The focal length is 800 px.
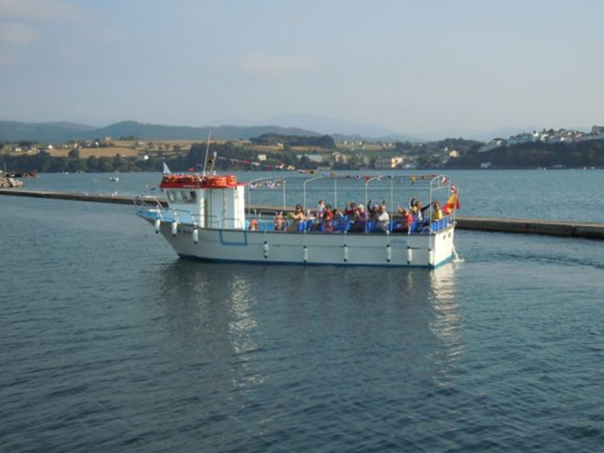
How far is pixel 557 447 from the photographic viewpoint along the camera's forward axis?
14.1 m

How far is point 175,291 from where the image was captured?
29576 millimetres

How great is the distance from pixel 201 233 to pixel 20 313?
11873 millimetres

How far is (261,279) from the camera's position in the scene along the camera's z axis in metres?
31.3

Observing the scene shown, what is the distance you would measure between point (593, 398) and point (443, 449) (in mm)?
4280

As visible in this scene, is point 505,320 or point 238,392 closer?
point 238,392

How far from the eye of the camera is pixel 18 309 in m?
25.6

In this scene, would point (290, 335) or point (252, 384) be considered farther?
point (290, 335)

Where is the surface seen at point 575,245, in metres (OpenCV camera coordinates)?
(13.92, 0.97, 40.83)

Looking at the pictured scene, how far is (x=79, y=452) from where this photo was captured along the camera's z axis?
14.0 meters

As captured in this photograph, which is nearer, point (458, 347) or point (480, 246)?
point (458, 347)

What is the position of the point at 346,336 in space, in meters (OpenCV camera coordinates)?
(1.21, 3.00, 21.86)

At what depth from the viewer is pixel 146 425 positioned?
50.0ft

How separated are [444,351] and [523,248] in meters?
21.3

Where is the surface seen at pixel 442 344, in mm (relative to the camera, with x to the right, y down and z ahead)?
(3656, 3076, 20896)

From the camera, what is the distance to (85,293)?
94.2ft

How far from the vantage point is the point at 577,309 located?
2487cm

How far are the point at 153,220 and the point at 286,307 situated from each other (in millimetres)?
13019

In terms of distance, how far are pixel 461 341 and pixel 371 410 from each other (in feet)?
19.7

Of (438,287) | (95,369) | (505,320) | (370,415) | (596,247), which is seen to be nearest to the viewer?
(370,415)

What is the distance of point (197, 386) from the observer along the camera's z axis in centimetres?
1755

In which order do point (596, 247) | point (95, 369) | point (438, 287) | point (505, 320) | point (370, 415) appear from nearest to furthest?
point (370, 415)
point (95, 369)
point (505, 320)
point (438, 287)
point (596, 247)

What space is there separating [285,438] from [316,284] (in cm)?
1556
